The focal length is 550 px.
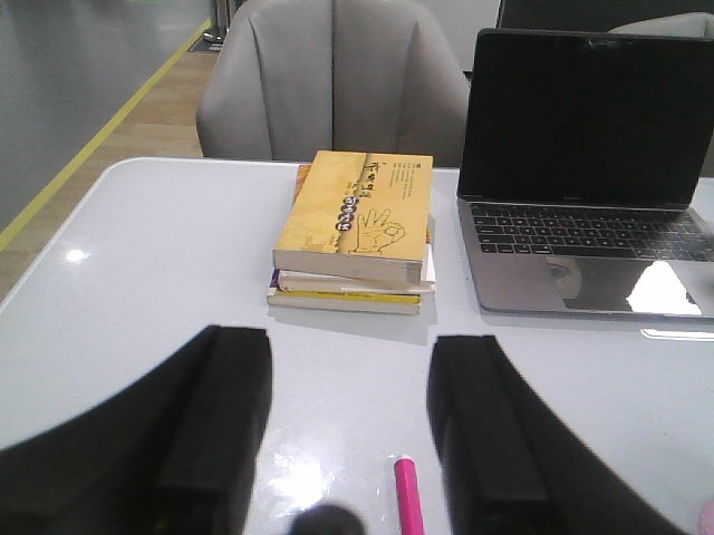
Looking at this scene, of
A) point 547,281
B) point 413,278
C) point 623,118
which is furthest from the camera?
point 623,118

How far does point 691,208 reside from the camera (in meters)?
0.707

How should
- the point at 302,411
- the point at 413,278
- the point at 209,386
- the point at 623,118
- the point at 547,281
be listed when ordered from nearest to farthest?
the point at 209,386 → the point at 302,411 → the point at 413,278 → the point at 547,281 → the point at 623,118

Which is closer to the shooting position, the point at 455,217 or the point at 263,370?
the point at 263,370

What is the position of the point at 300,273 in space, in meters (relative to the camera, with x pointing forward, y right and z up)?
(0.537, -0.056, -0.030)

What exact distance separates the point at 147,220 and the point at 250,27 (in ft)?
1.488

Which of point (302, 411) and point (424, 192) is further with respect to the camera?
point (424, 192)

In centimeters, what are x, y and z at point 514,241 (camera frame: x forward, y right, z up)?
(63.9, 18.3, 0.2)

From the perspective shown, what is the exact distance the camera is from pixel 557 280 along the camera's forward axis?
1.917 feet

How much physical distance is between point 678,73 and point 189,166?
627 mm

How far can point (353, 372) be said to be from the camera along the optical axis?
0.489m

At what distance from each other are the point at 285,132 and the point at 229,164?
0.867 feet

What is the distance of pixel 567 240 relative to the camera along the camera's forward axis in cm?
64.2

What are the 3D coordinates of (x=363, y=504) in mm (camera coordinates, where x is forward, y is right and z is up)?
(393, 4, -187)

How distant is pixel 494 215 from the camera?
0.681 meters

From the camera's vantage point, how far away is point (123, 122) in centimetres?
265.0

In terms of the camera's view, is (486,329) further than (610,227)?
No

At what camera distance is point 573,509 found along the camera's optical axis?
0.216ft

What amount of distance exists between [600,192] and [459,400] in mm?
689

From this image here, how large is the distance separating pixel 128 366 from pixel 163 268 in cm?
13.6

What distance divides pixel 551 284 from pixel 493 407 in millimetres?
523

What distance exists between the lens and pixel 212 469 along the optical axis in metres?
0.075

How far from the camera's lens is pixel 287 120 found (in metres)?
1.014
